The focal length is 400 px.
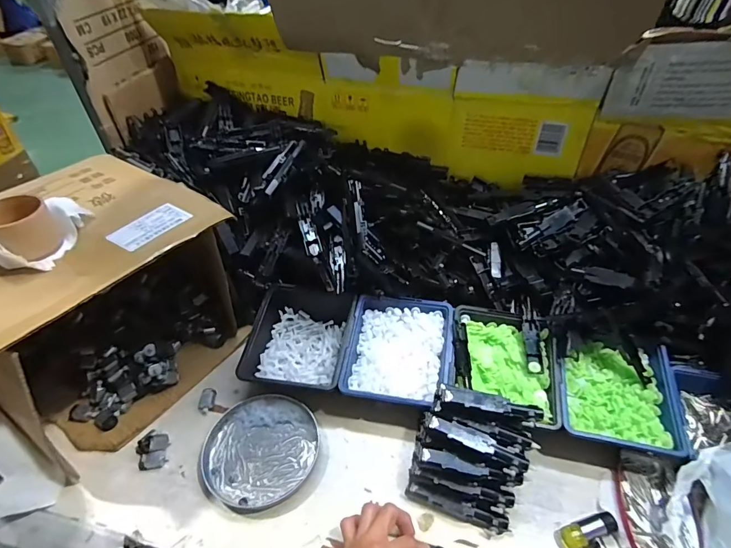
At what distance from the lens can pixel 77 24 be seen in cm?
59.0

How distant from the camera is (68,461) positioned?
0.51 m

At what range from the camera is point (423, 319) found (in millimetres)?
607

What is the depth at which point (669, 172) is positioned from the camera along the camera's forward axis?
617 mm

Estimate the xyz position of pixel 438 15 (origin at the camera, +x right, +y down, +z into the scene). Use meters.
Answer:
(0.104, -0.362, 0.571)

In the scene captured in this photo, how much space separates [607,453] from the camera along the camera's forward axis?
50.0 centimetres

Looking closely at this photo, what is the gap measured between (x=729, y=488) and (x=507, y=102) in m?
0.58

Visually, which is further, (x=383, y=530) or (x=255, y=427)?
(x=255, y=427)

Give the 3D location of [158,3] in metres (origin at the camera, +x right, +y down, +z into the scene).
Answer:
(-0.325, -0.426, 0.656)

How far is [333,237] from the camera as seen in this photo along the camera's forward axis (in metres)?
0.64

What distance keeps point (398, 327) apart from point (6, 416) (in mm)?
494

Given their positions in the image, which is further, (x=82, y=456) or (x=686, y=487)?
(x=82, y=456)

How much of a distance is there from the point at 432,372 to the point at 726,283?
0.41 metres

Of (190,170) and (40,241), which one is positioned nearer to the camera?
(40,241)

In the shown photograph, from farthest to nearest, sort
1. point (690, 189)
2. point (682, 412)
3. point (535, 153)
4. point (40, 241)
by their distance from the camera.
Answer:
point (535, 153) → point (690, 189) → point (682, 412) → point (40, 241)

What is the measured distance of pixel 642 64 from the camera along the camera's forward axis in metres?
0.56

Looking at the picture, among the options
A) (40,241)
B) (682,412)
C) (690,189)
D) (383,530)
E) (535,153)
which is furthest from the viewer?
(535,153)

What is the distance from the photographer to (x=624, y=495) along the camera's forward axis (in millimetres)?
476

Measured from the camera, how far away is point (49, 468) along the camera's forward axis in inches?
19.37

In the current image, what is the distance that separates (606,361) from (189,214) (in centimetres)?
60.9

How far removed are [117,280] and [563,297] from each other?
579 mm

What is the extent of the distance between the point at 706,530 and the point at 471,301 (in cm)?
37.5

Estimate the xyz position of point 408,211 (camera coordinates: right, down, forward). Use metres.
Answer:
(0.071, -0.100, 0.647)
